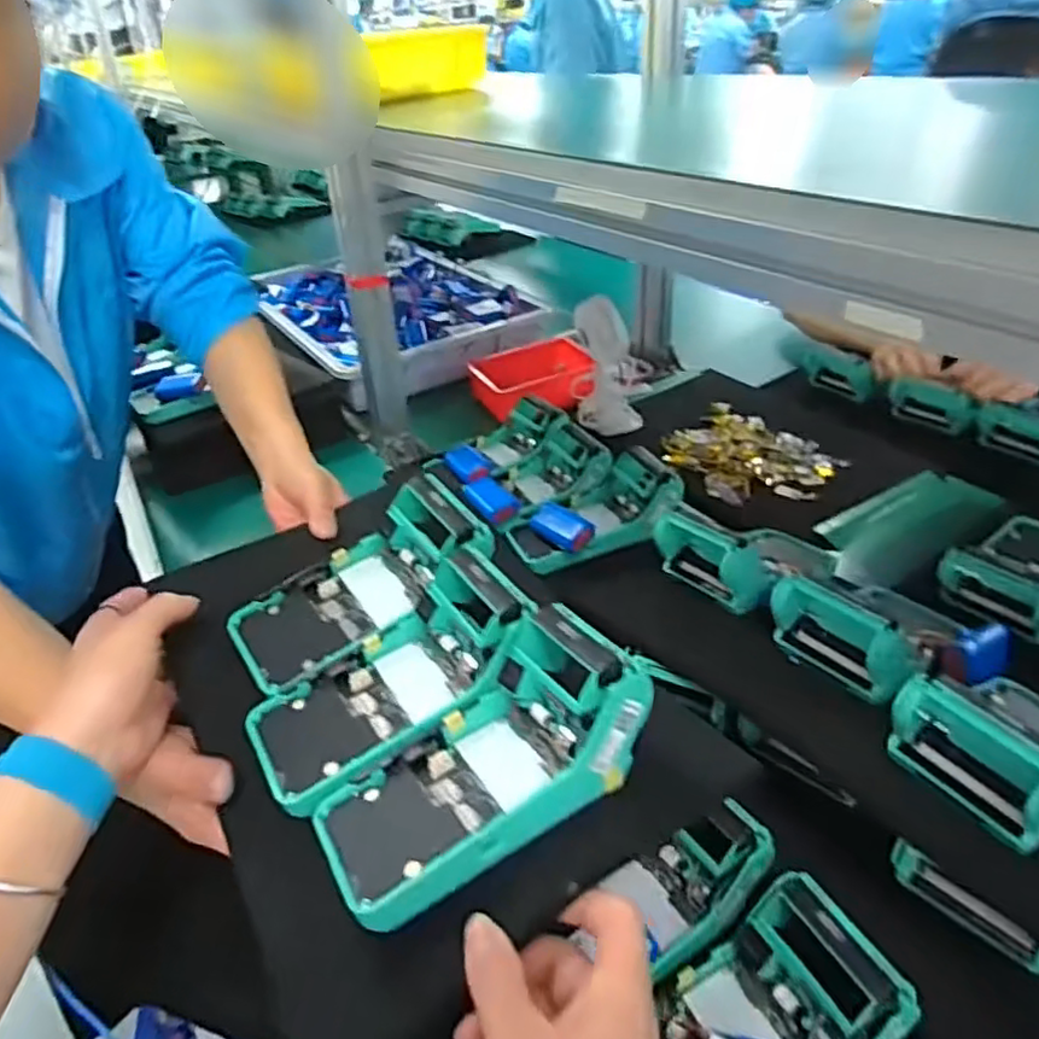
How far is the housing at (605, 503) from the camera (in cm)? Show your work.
Edges: (528, 566), (673, 471)
Actual span: about 17.3 cm
Span in pixels = sqrt((673 - 528)^2 + (566 - 471)^2) = 173 px
Focal length: about 740 px
Distance from the camera = focal length * actual span / span in pixels = 740 * 17.3 / 173 = 74.0 cm
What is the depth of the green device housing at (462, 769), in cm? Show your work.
Edges: (349, 912), (624, 652)
Actual span: about 18.7 cm
Span in pixels = sqrt((624 - 349)^2 + (912 - 652)^2) = 378 px
Distance from the camera = focal length * actual span / span in pixels = 740 * 18.7 / 378 = 36.6 cm
